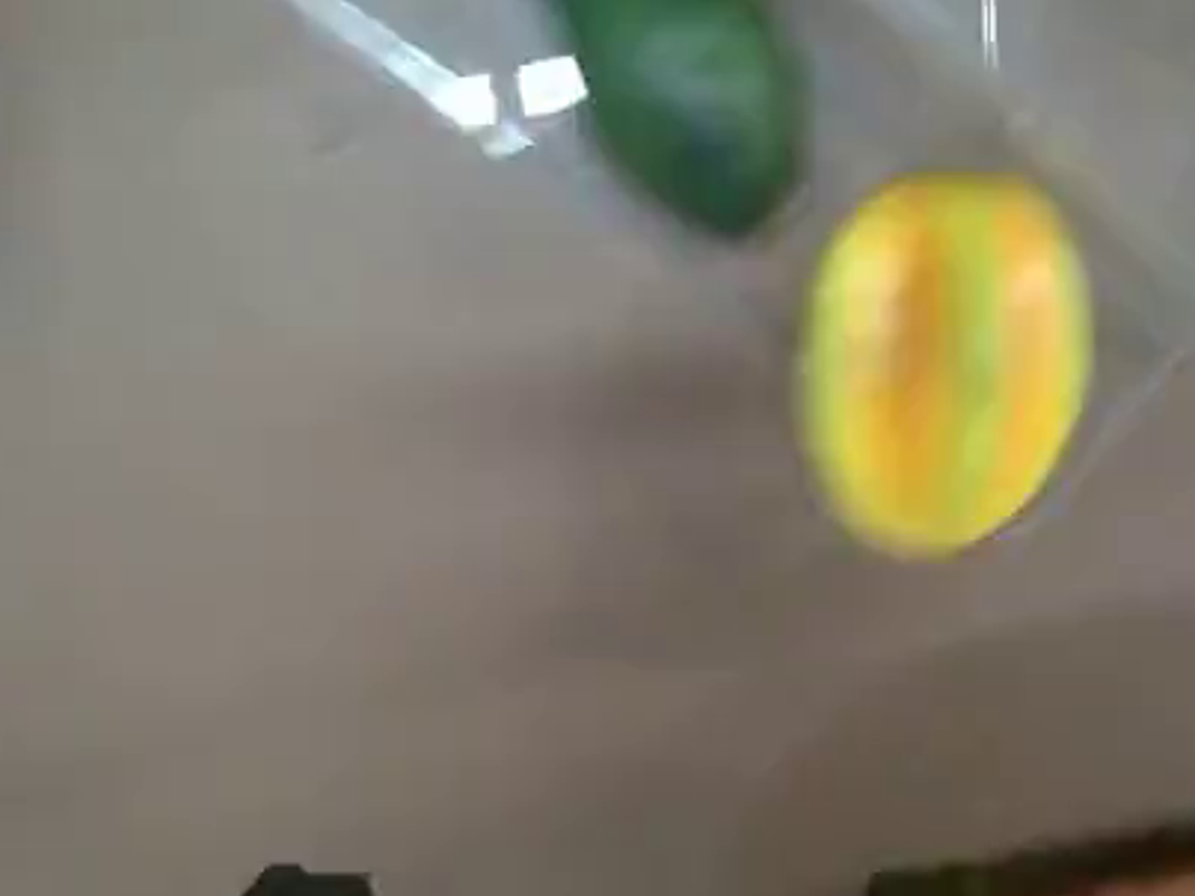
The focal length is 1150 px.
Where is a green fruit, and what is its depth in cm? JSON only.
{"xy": [677, 51], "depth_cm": 27.5}
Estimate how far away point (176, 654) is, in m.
0.403
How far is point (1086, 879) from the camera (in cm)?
44.7
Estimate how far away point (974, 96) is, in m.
0.361
